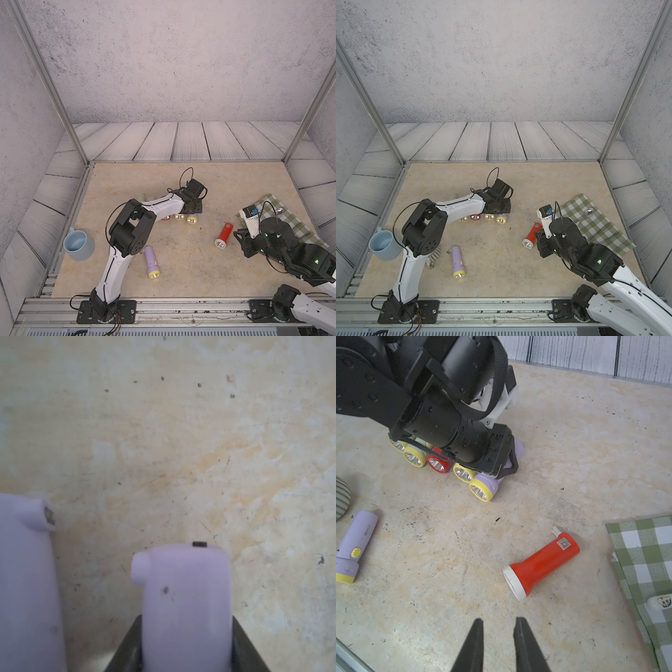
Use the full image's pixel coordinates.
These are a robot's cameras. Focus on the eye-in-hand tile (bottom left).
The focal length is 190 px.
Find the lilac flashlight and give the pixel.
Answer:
(186, 598)

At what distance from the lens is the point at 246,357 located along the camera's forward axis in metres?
0.126

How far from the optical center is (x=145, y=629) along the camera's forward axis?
0.069 metres

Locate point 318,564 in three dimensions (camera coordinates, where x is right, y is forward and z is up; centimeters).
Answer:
(10.7, 12.4, -4.0)

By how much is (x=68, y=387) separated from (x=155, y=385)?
46 mm

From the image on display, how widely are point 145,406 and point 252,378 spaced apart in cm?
7.5

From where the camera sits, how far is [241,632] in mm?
77

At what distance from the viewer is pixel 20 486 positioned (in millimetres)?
97

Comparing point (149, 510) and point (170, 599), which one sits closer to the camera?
point (170, 599)

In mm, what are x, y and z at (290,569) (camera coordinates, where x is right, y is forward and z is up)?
(83, 120, -42)

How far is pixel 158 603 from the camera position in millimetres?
66

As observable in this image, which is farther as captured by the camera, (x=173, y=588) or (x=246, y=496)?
(x=246, y=496)

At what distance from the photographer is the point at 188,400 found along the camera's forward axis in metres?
0.116

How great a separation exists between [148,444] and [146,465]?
0.038 feet

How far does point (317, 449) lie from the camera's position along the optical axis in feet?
0.430

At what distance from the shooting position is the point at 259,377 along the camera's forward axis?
12.7 cm

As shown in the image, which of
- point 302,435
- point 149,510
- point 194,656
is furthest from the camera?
point 302,435

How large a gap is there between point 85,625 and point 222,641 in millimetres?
71
